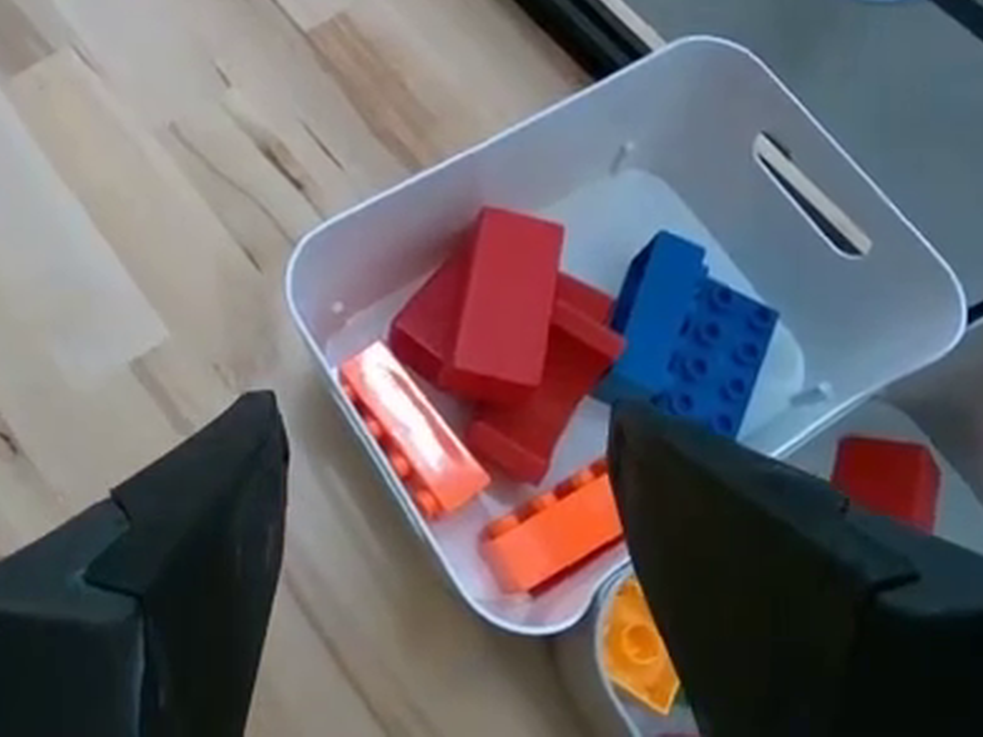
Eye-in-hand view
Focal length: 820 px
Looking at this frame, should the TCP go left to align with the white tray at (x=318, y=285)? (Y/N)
Y

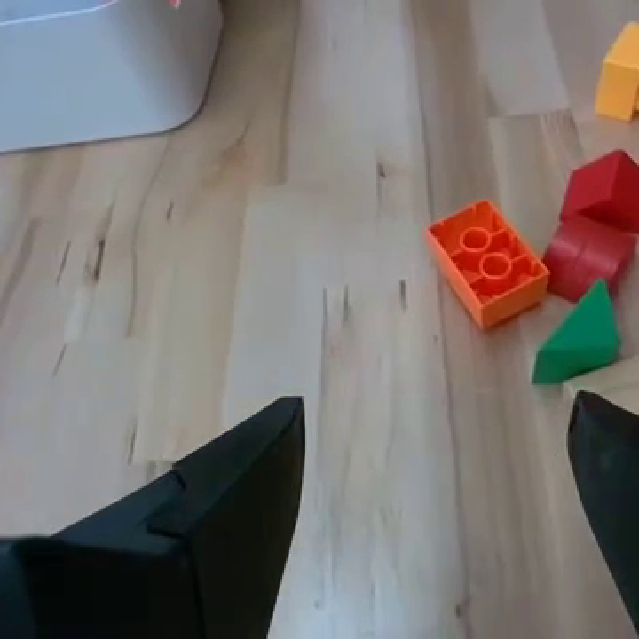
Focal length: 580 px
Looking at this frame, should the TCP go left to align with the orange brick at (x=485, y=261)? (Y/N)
N

